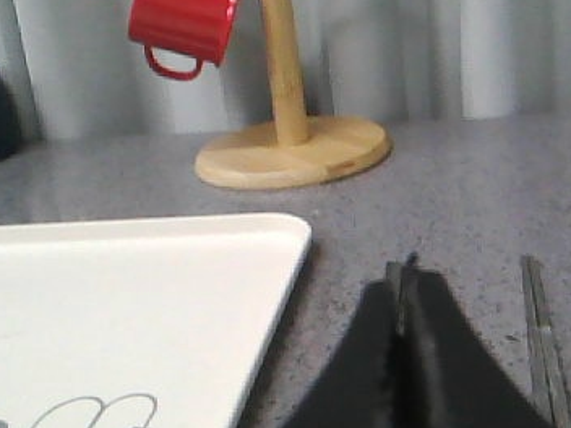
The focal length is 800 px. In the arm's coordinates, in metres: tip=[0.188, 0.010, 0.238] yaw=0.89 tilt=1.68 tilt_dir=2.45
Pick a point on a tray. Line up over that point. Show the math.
Tray: pixel (68, 363)
Spot straight below the gripper: below the picture
Gap right in the picture ~ -0.164 m
Gap up in the picture ~ 0.216 m
Picture right, in the arm's axes = (cos(yaw), sin(yaw)) = (cos(0.89), sin(0.89)) = (0.629, 0.777)
Picture up, in the arm's axes = (-sin(yaw), cos(yaw)) = (-0.777, 0.629)
Move = gap right * picture right + gap up * picture up = -0.164 * (0.629, 0.777) + 0.216 * (-0.777, 0.629) = (-0.271, 0.008) m
Target = tip + move = (0.188, 0.010) + (-0.271, 0.008) = (-0.083, 0.018) m
Length of the move = sqrt((-0.271)**2 + 0.008**2) = 0.271 m
Lined up to begin with (within 0.02 m)? 0.271 >= 0.02, so no
